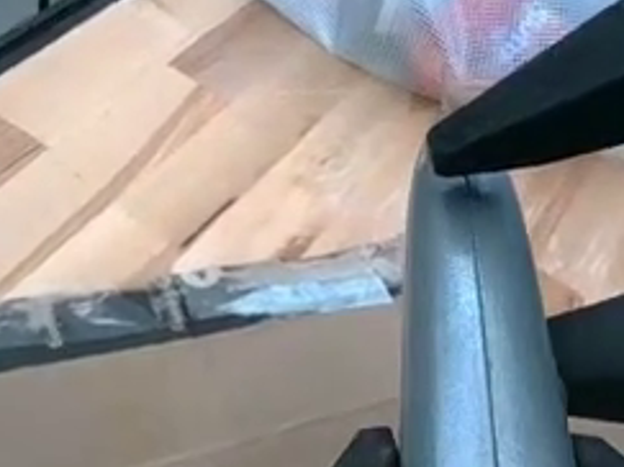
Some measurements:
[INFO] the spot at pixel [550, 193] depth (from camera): 483 millimetres
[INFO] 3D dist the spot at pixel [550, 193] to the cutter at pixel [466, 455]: 422 millimetres
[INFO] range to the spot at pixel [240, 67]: 493 millimetres
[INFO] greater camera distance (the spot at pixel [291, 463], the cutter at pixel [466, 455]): The spot at pixel [291, 463]
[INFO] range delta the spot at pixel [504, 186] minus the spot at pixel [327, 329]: -265 millimetres
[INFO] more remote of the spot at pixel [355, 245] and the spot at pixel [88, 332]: The spot at pixel [355, 245]
